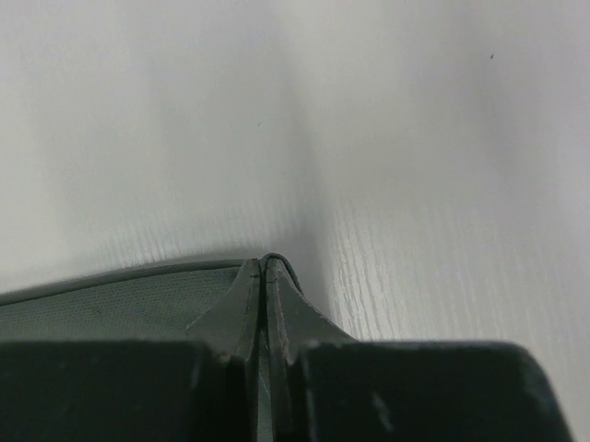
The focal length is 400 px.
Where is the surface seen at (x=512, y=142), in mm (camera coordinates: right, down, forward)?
(89, -33, 170)

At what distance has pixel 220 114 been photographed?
0.168 metres

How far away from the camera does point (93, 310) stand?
0.170 meters

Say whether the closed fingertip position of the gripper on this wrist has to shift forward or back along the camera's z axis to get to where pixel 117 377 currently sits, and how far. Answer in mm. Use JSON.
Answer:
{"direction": "back", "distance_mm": 118}

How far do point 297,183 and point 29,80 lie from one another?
4.95 inches

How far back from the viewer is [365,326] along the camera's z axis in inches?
6.78

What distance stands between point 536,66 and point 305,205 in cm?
11.0

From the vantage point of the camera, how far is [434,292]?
172mm

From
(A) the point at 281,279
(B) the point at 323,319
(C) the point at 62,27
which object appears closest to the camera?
(B) the point at 323,319

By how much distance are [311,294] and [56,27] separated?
0.160 meters

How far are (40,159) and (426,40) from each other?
173 millimetres

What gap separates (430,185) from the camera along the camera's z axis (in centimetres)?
17.0

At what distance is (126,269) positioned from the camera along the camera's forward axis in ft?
0.557

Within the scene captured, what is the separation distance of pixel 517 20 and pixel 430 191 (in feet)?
0.256

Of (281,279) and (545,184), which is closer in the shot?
(281,279)

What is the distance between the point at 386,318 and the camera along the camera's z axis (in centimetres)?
17.2

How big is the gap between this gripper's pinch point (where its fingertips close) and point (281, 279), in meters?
0.032

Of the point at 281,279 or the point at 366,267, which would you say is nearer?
the point at 281,279

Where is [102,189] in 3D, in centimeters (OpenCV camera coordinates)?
(-8.4, -1.4, 16.8)

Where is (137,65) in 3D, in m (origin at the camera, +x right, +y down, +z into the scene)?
(-0.068, -0.067, 0.166)

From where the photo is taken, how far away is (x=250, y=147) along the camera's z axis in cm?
16.8

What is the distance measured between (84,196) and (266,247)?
8.3cm

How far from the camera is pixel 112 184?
0.552 feet

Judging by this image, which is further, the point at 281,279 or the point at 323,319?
the point at 281,279

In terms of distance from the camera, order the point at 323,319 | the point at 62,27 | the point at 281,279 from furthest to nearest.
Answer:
the point at 62,27 > the point at 281,279 > the point at 323,319

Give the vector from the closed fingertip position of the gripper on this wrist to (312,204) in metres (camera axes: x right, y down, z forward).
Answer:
(0.019, -0.025, 0.021)

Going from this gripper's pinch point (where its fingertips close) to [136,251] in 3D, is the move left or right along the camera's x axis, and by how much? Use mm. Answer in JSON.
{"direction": "left", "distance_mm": 58}
